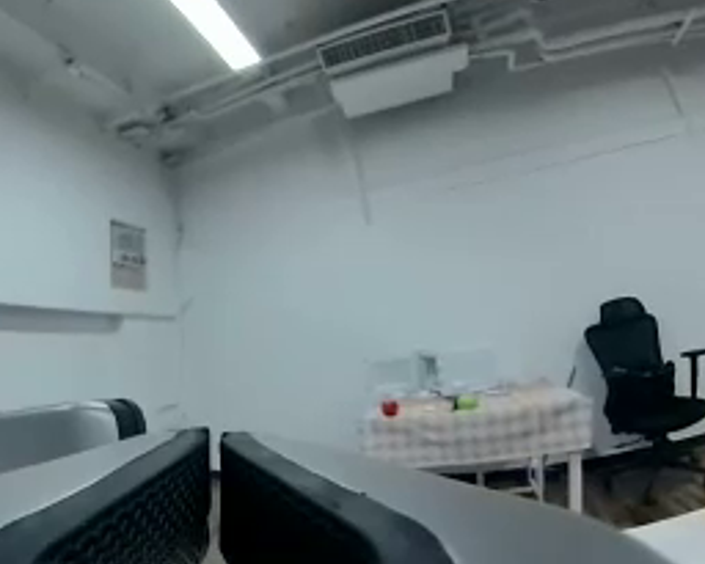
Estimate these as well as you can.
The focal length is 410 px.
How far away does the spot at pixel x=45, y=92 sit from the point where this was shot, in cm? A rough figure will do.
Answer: 214
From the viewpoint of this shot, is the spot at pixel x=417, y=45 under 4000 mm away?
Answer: Yep.
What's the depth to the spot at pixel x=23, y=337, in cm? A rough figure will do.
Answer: 198
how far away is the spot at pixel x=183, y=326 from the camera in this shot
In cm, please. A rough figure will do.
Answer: 353
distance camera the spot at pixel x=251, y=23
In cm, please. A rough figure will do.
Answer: 258
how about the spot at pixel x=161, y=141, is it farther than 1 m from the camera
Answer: Yep.
